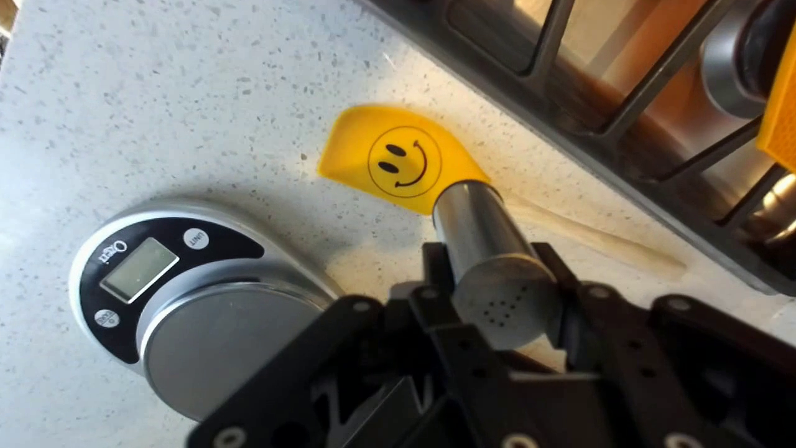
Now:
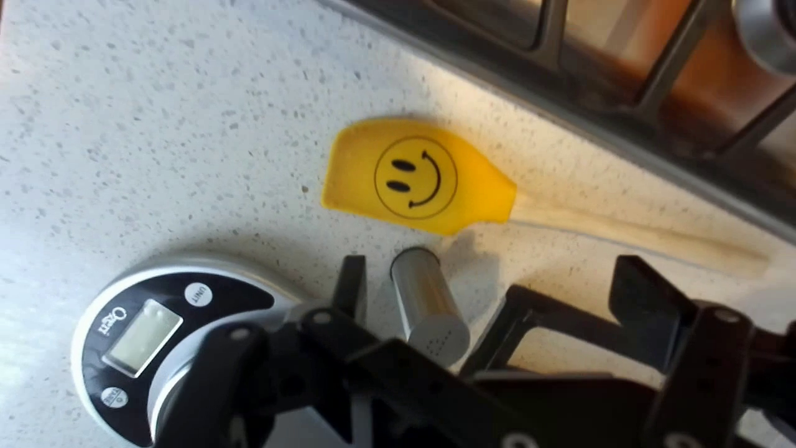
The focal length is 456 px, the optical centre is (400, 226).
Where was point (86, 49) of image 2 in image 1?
[116, 1]
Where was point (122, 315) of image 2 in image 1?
[122, 248]
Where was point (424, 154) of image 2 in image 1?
[415, 143]
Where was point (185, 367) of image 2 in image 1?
[179, 300]
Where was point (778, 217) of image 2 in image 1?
[698, 236]
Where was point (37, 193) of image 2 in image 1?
[50, 126]
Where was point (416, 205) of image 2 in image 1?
[402, 185]
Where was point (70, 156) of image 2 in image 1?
[86, 96]
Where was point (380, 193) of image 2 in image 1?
[371, 170]
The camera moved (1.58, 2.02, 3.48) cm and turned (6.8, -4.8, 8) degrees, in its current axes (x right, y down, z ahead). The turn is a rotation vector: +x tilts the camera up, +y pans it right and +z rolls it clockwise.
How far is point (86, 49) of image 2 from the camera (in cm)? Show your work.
Match in image 1: (116, 1)
Lens distortion: small
With the camera's turn undone = (116, 1) rotated by (-6.8, 4.8, -8) degrees = (155, 108)
Shift in x = 155 - 86 = 69 px
Pixels from centre = 155 - 400 = -245 px
Depth = (focal length · move right - pixels from centre · move ahead) / shift = (456 · 1.58 - (-245) · 3.48) / 69 = (720.48 - (-852.6)) / 69 = 1573.08 / 69 = 22.8 cm
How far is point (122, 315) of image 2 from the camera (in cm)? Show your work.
Match in image 1: (122, 248)
Lens distortion: small
With the camera's turn undone = (122, 248) rotated by (-6.8, 4.8, -8) degrees = (177, 335)
Shift in x = 177 - 122 = 55 px
Pixels from centre = 177 - 400 = -223 px
Depth = (focal length · move right - pixels from centre · move ahead) / shift = (456 · 1.58 - (-223) · 3.48) / 55 = (720.48 - (-776.04)) / 55 = 1496.52 / 55 = 27.2 cm
